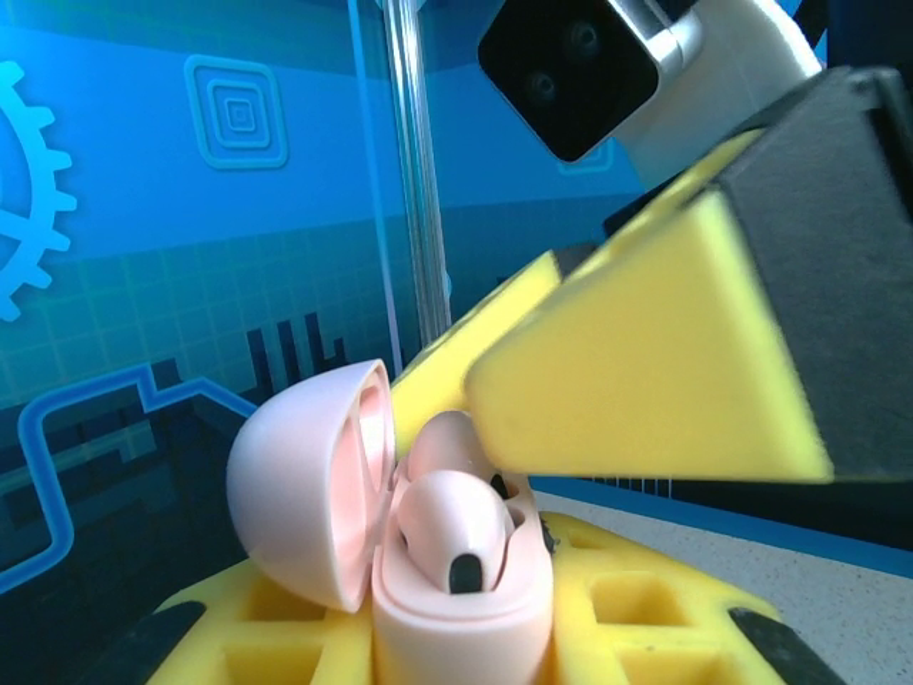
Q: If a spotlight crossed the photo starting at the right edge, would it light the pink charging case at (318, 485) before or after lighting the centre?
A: after
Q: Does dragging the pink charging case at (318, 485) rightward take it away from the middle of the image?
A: no
